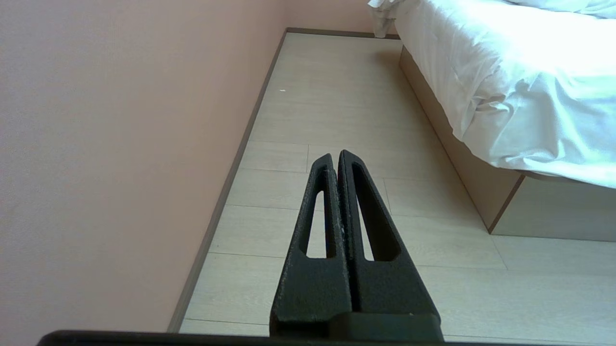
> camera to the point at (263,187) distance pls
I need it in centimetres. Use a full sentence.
From the viewpoint of this photo, the point at (263,187) is 113.4 centimetres away.
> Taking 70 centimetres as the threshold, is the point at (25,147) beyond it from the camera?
no
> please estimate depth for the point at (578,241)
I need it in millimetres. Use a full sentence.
The camera sees the point at (578,241) at a depth of 1001 millimetres.
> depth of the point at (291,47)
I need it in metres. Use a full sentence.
The camera sees the point at (291,47) at a depth of 2.347 metres.
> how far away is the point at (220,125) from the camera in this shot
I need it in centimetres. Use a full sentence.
Along the camera's viewing axis, the point at (220,125) is 97.4 centimetres out.
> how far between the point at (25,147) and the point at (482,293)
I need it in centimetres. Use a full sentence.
The distance of the point at (25,147) from the point at (482,293) is about 98.1 centimetres.
